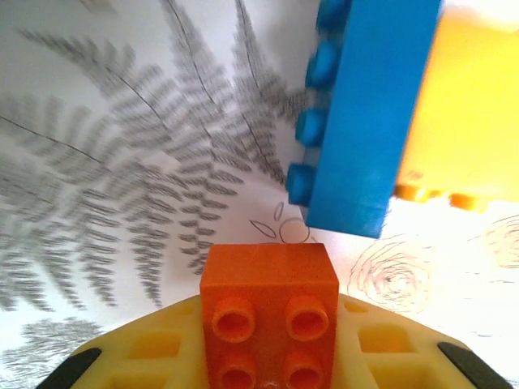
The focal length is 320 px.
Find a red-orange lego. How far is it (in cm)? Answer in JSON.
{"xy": [271, 295], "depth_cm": 7.2}
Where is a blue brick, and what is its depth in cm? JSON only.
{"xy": [371, 73], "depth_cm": 7.0}
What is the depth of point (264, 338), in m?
0.07
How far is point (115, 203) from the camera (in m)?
0.11
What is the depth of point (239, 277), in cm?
7.4
